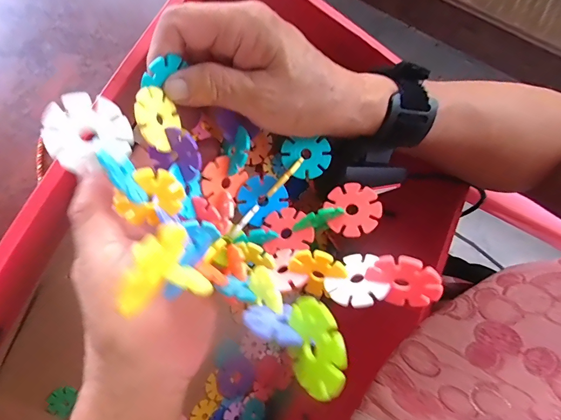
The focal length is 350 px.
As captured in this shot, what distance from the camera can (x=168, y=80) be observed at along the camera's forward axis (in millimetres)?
186

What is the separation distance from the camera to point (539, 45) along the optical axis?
733 mm

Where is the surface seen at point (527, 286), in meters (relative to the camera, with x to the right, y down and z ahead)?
(0.143, 0.045, 0.222)

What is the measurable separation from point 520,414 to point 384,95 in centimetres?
18.8

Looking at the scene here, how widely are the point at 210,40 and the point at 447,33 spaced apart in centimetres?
76.7

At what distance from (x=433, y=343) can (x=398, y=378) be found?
32 millimetres

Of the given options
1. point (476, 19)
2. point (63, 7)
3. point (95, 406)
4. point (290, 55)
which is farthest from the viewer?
point (476, 19)

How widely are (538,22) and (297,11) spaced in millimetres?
764

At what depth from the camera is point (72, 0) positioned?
1.546 feet

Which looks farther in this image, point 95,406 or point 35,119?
point 35,119

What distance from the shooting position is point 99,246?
0.151m

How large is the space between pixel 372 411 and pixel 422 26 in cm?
81.7

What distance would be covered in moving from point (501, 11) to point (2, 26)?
2.879ft

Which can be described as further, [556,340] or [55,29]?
[55,29]

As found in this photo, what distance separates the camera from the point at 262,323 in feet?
0.449

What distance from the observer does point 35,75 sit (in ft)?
1.406

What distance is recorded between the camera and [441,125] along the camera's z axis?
24.9cm

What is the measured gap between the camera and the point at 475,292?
0.780ft

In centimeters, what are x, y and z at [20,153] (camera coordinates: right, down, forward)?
(-32.0, -6.9, 40.4)

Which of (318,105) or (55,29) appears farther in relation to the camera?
(55,29)

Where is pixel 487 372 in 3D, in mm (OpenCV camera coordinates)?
(119, 95, 217)

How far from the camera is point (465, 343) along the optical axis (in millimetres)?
227

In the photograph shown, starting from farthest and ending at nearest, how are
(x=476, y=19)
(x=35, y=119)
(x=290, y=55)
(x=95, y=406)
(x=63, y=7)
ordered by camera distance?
(x=476, y=19) → (x=63, y=7) → (x=35, y=119) → (x=290, y=55) → (x=95, y=406)
